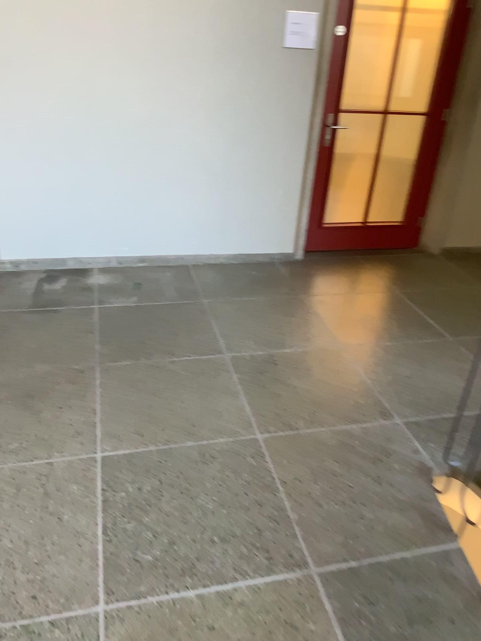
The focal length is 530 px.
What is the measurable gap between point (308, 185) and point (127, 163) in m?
1.32

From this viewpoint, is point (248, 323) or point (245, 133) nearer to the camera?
point (248, 323)

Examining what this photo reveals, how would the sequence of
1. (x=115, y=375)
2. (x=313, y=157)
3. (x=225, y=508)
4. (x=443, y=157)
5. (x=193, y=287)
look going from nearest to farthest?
(x=225, y=508)
(x=115, y=375)
(x=193, y=287)
(x=313, y=157)
(x=443, y=157)

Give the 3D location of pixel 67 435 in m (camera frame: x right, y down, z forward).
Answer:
(-0.73, 0.52, 2.27)

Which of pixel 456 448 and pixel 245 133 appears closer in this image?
pixel 456 448

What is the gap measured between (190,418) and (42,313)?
4.42 feet

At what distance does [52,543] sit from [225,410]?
954mm

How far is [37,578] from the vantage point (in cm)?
168

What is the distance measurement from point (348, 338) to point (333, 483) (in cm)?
121

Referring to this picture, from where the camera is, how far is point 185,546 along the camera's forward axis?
72.0 inches

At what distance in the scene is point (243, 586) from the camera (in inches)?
67.2

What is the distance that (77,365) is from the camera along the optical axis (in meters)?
2.74

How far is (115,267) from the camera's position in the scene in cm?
384

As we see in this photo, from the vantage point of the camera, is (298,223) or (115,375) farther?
(298,223)

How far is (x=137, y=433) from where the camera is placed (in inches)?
91.0

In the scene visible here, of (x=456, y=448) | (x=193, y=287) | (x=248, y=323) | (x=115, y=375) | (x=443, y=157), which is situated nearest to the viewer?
(x=456, y=448)

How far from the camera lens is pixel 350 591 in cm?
172

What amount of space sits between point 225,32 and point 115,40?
2.26 feet

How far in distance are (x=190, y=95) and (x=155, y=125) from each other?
0.99 feet

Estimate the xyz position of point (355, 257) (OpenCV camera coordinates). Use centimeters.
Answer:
(95, -46, 436)

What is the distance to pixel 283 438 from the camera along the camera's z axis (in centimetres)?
235

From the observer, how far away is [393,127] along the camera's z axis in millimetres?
4070

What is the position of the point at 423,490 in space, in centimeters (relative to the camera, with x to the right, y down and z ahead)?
(74, 71, 213)
